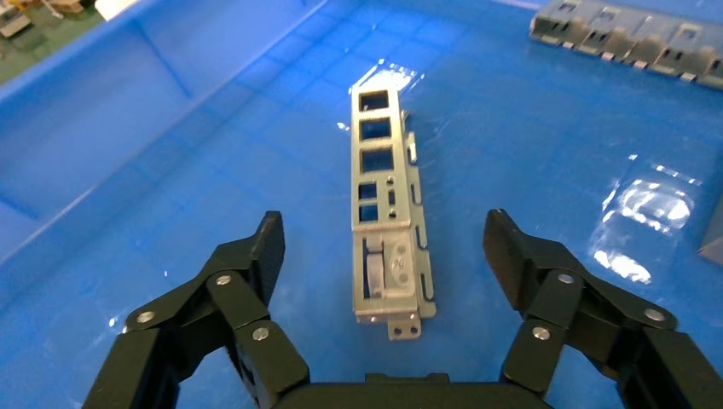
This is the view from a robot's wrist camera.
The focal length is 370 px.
How far is the bar @ [385, 203] from where the picture was taken? [millimeters] Roughly is fine. Just the number.
Answer: 171
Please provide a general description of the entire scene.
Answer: A slender metal bracket with several cutouts lies on a shiny blue surface inside what appears to be a large blue bin. The two black jaws of a gripper are positioned on either side of it. Another metal piece is partly visible at the upper right.
Checking: how far is the spot at pixel [506, 331] from my camera right now? [millimeters] Roughly is fine. Just the number.
Answer: 158
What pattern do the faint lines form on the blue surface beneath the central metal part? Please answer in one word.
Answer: Grid
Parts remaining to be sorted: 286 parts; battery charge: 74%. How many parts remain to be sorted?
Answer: There are 286 parts remaining to be sorted.
Tell me how far into the scene the spot at pixel [602, 273] sits, measured from the camera. [millimeters] Roughly is fine. Just the number.
Answer: 163
